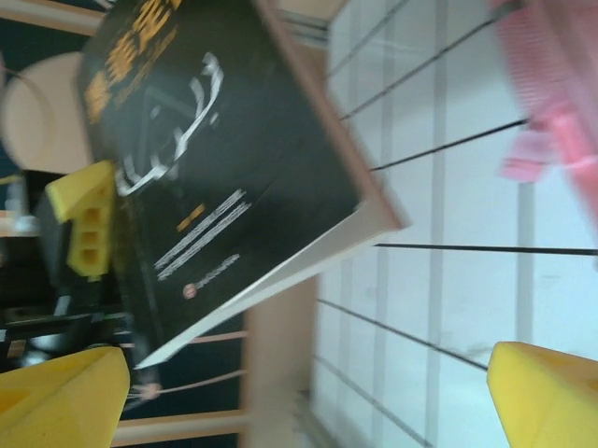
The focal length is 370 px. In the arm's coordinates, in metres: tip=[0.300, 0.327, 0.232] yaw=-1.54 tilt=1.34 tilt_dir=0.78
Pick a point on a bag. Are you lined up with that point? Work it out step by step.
Bag: at (551, 93)
Spot straight below the gripper: right of the image
Gap right in the image ≈ -0.024 m
Gap up in the image ≈ 0.138 m
Image right, in the arm's axes = (cos(yaw), sin(yaw)) = (cos(-1.54), sin(-1.54)) = (0.031, -1.000)
Image up, in the arm's axes = (-sin(yaw), cos(yaw)) = (1.000, 0.031)
Move = gap right * image right + gap up * image up = -0.024 * (0.031, -1.000) + 0.138 * (1.000, 0.031) = (0.137, 0.028) m
New position = tip + move = (0.300, 0.327) + (0.137, 0.028) = (0.437, 0.355) m
Distance to move = sqrt(0.137^2 + 0.028^2) = 0.140 m
Lined up (within 0.02 m)? 0.140 >= 0.02, so no
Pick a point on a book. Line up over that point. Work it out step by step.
Book: at (216, 168)
Spot straight below the gripper: right of the image
Gap right in the image ≈ -0.047 m
Gap up in the image ≈ 0.076 m
Image right, in the arm's axes = (cos(yaw), sin(yaw)) = (cos(-1.54), sin(-1.54)) = (0.031, -1.000)
Image up, in the arm's axes = (-sin(yaw), cos(yaw)) = (1.000, 0.031)
Move = gap right * image right + gap up * image up = -0.047 * (0.031, -1.000) + 0.076 * (1.000, 0.031) = (0.075, 0.049) m
New position = tip + move = (0.300, 0.327) + (0.075, 0.049) = (0.375, 0.376) m
Distance to move = sqrt(0.075^2 + 0.049^2) = 0.090 m
Lined up already (within 0.02 m)? 0.090 >= 0.02, so no
